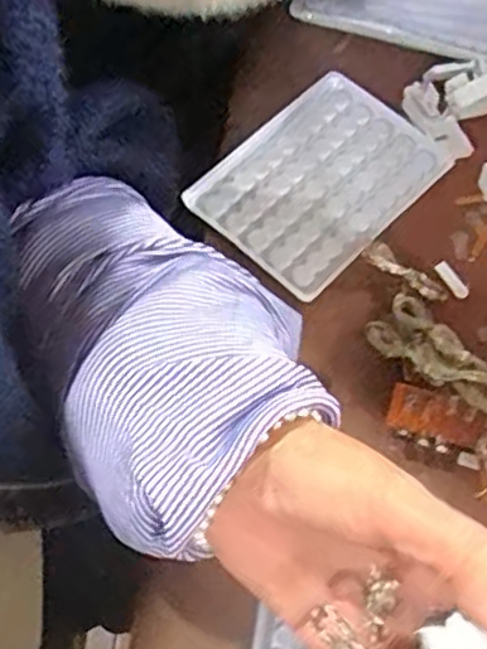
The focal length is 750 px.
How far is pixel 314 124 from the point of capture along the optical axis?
1.484ft

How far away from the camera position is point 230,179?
0.434 metres

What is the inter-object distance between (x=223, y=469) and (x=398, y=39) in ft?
1.059

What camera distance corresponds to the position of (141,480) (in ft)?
0.852

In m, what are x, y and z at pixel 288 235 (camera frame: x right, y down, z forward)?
(0.025, -0.048, 0.417)

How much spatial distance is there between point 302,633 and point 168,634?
70 millimetres

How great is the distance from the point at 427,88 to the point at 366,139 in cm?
5.2

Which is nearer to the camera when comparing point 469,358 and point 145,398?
point 145,398

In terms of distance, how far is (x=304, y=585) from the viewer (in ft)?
0.924

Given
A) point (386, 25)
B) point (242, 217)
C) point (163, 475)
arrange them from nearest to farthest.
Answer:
point (163, 475) → point (242, 217) → point (386, 25)

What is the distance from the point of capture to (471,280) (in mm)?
411

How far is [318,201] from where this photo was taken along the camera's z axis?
1.391 ft

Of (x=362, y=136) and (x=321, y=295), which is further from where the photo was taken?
(x=362, y=136)

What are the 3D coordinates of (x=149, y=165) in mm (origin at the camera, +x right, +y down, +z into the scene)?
(-47, -80, 397)

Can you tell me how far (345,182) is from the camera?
43.3cm

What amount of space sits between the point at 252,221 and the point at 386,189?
0.263ft

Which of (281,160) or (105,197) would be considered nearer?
(105,197)

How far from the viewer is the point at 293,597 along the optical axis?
0.928 ft

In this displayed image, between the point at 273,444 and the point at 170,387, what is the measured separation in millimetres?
42

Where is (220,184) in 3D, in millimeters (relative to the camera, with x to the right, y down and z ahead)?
(-13, -78, 433)

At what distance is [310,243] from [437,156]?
95mm

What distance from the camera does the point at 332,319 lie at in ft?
1.291

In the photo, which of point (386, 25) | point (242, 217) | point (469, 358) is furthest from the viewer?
point (386, 25)
